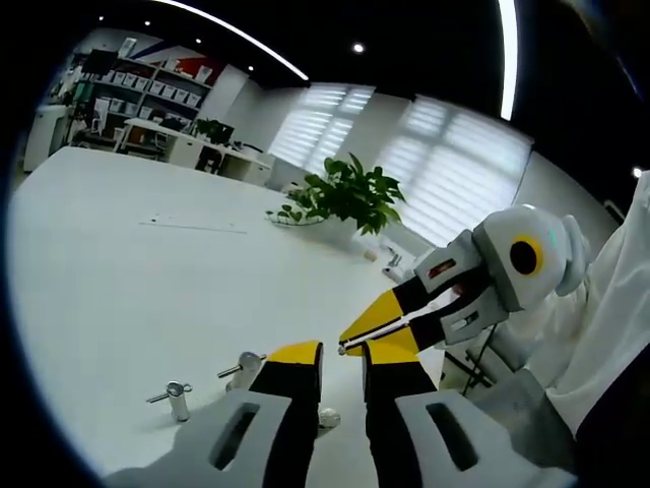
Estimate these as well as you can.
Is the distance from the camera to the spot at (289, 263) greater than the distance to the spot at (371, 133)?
no
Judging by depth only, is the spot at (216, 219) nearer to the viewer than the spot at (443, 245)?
yes
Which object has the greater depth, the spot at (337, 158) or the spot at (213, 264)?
It's the spot at (337, 158).
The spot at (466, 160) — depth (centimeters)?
Looks like 202 cm.
